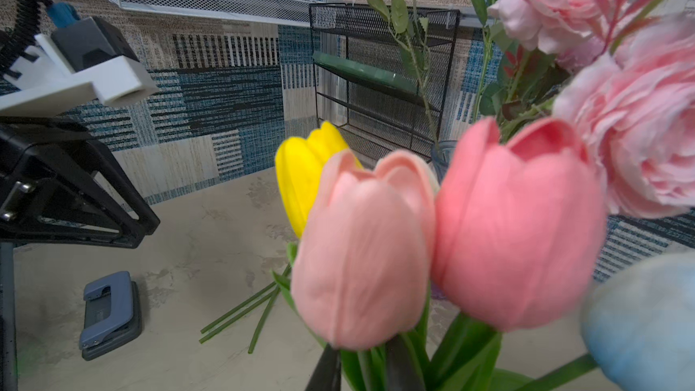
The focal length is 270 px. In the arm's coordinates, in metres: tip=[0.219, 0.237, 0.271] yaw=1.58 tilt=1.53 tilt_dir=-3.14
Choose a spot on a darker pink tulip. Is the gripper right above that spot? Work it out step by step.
Darker pink tulip: at (514, 230)
Spot straight below the gripper: (363, 381)
Gap right in the image: about 0.025 m
Gap up in the image: about -0.014 m (measured parallel to the ground, though from here the point appears above the landing spot)
Image right, in the arm's axes = (cos(yaw), sin(yaw)) = (cos(1.58), sin(1.58)) = (-0.009, 1.000)
Image up, in the arm's axes = (-sin(yaw), cos(yaw)) = (-1.000, -0.009)
Move = gap right * image right + gap up * image up = 0.025 * (-0.009, 1.000) + (-0.014) * (-1.000, -0.009) = (0.014, 0.025) m
Goal = tip + move = (0.219, 0.237) + (0.014, 0.025) = (0.233, 0.262) m
Distance to move = sqrt(0.014^2 + 0.025^2) = 0.029 m
Lined up (within 0.02 m)? 0.029 >= 0.02, so no
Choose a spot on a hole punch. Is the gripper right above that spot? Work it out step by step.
Hole punch: at (108, 316)
Spot straight below the gripper: (363, 381)
Gap right in the image: about -0.325 m
Gap up in the image: about 0.184 m
Image right, in the arm's axes = (cos(yaw), sin(yaw)) = (cos(1.58), sin(1.58)) = (-0.009, 1.000)
Image up, in the arm's axes = (-sin(yaw), cos(yaw)) = (-1.000, -0.009)
Move = gap right * image right + gap up * image up = -0.325 * (-0.009, 1.000) + 0.184 * (-1.000, -0.009) = (-0.181, -0.327) m
Goal = tip + move = (0.219, 0.237) + (-0.181, -0.327) = (0.038, -0.090) m
Distance to move = sqrt((-0.181)^2 + (-0.327)^2) = 0.374 m
Lined up (within 0.02 m)? 0.374 >= 0.02, so no
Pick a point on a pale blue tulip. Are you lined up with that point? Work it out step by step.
Pale blue tulip: at (671, 338)
Spot straight below the gripper: (363, 381)
Gap right in the image: about 0.072 m
Gap up in the image: about -0.017 m (measured parallel to the ground, though from here the point appears above the landing spot)
Image right, in the arm's axes = (cos(yaw), sin(yaw)) = (cos(1.58), sin(1.58)) = (-0.009, 1.000)
Image up, in the arm's axes = (-sin(yaw), cos(yaw)) = (-1.000, -0.009)
Move = gap right * image right + gap up * image up = 0.072 * (-0.009, 1.000) + (-0.017) * (-1.000, -0.009) = (0.016, 0.072) m
Goal = tip + move = (0.219, 0.237) + (0.016, 0.072) = (0.235, 0.309) m
Distance to move = sqrt(0.016^2 + 0.072^2) = 0.074 m
Lined up (within 0.02 m)? 0.074 >= 0.02, so no
